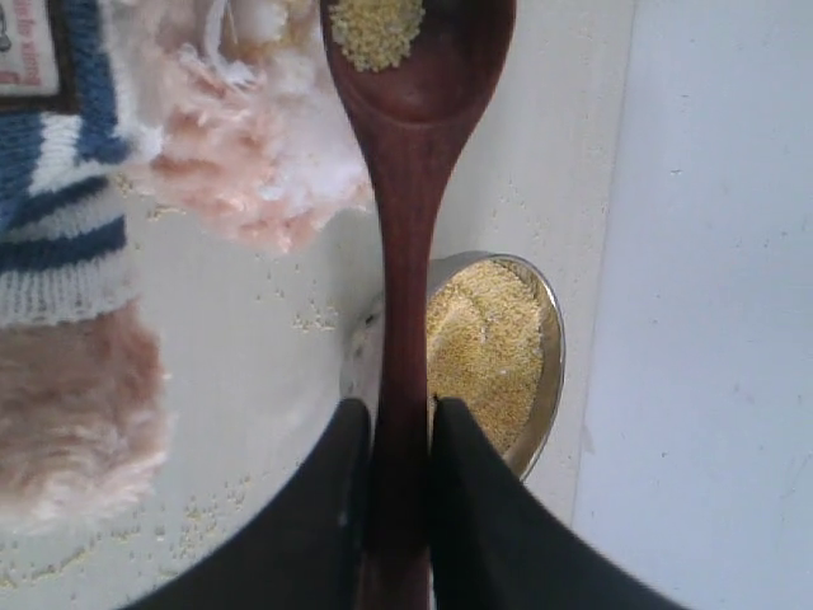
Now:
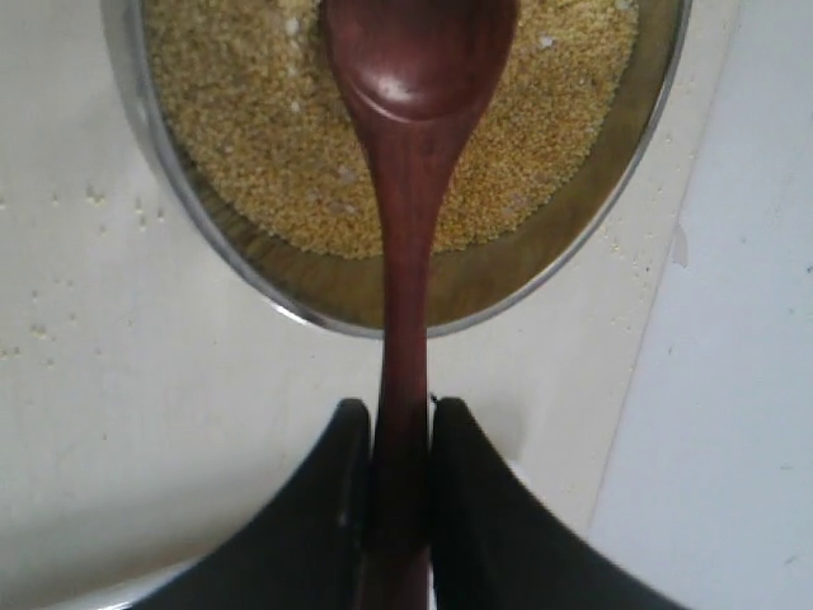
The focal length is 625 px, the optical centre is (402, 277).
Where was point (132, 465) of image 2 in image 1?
out of view
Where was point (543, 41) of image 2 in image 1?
[501, 371]
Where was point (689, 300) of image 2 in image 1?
[598, 476]
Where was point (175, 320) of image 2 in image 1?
hidden
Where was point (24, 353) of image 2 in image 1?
hidden
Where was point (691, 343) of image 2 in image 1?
[604, 506]
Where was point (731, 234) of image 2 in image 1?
[615, 432]
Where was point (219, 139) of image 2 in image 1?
hidden
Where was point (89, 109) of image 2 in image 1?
[301, 423]
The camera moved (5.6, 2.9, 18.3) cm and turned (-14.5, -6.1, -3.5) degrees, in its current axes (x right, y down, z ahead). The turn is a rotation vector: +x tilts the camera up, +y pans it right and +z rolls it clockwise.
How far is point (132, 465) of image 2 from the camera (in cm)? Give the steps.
Match in image 1: out of view, so can't triangulate
Depth by eye ≈ 19.3 cm
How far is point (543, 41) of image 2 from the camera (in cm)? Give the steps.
Match in image 1: (501, 371)
Lens distortion: small
Corrected for the turn = (501, 371) rotated by (14.5, 6.1, 3.5) degrees = (569, 220)
Shift in y = 220 - 41 = 179 px
Pixels from centre = 220 - 277 = -57 px
Depth = (focal length · move down - pixels from centre · move ahead) / shift = (625 · 2.9 - (-57) · 18.3) / 179 = (1812.5 - (-1043.1)) / 179 = 2855.6 / 179 = 16.0 cm
